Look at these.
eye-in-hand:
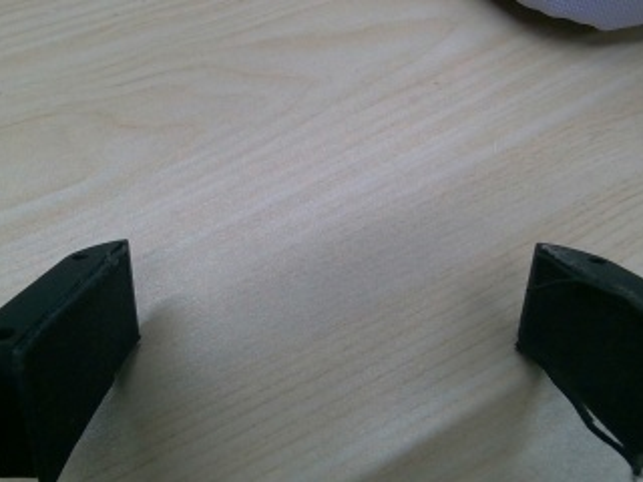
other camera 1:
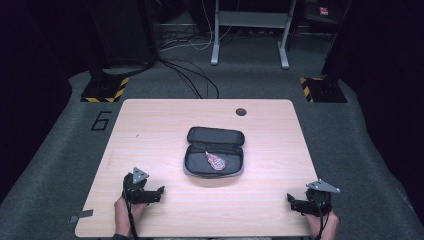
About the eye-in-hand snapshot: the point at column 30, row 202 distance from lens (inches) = 4.5
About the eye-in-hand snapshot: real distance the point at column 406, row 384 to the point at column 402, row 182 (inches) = 2.1
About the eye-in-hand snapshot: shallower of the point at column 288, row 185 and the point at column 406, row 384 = point at column 406, row 384
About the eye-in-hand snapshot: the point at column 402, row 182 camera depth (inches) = 4.8
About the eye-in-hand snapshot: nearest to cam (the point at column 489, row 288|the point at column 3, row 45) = point at column 489, row 288
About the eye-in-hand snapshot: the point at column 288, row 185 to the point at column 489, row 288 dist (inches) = 2.3
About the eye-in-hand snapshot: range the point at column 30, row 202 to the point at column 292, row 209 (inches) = 2.8
